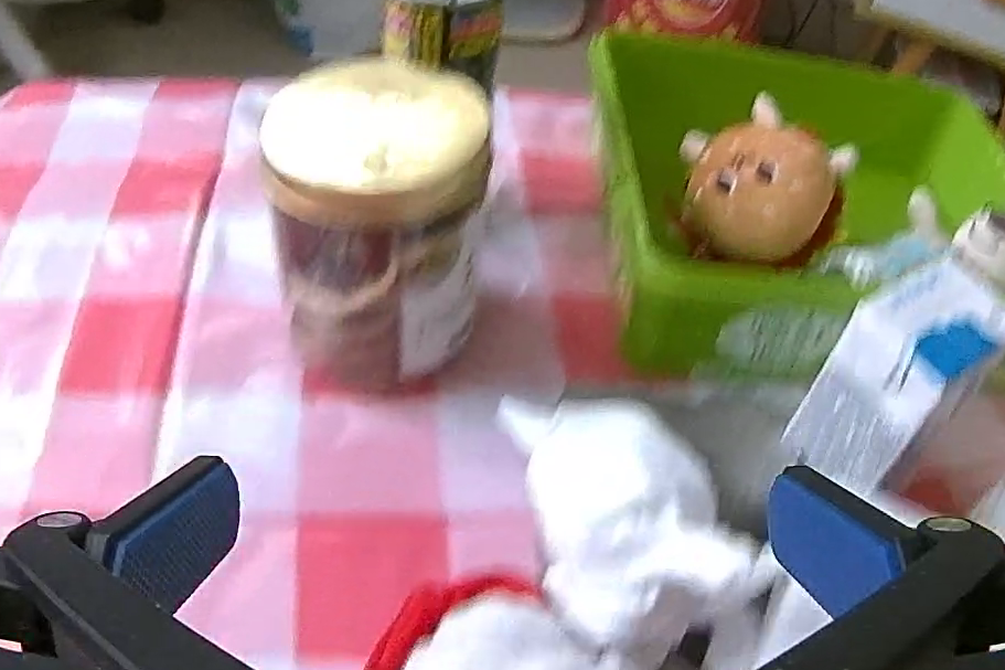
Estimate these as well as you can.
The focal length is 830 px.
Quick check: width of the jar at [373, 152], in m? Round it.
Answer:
0.07
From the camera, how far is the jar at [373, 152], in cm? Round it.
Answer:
27
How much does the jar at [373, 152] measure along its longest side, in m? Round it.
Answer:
0.13
